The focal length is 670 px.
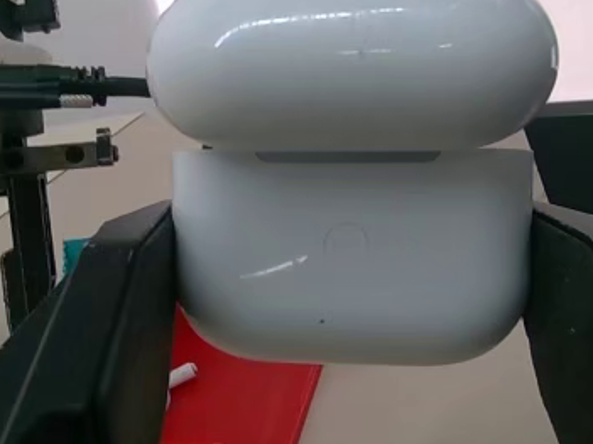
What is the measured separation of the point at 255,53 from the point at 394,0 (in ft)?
0.06

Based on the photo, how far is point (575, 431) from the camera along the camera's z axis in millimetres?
78

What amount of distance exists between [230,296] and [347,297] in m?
0.01

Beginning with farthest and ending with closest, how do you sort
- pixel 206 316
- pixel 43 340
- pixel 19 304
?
pixel 19 304, pixel 206 316, pixel 43 340

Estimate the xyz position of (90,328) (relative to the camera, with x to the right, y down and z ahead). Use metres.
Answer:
(-0.020, 0.011, 0.066)

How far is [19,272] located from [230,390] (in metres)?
0.08

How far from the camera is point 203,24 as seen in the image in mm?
75

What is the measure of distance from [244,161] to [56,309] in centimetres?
3.1

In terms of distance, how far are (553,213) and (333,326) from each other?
0.03 metres

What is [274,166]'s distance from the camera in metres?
0.09

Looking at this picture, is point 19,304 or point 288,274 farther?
point 19,304

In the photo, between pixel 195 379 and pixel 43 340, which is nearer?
pixel 43 340

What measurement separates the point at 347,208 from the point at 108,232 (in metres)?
0.03

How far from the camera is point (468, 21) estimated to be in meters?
0.07

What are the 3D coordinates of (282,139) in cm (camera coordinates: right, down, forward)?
(-0.2, -1.0, 7.9)

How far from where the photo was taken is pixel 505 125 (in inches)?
3.04

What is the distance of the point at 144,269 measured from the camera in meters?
0.08

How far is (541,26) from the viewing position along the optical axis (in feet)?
0.24

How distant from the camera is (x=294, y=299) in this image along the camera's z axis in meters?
0.09

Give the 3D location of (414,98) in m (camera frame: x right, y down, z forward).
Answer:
(0.013, -0.014, 0.074)

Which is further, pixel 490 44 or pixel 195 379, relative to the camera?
pixel 195 379

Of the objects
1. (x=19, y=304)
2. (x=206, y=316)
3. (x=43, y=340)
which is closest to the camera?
(x=43, y=340)

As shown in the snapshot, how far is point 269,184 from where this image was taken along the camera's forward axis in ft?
0.29
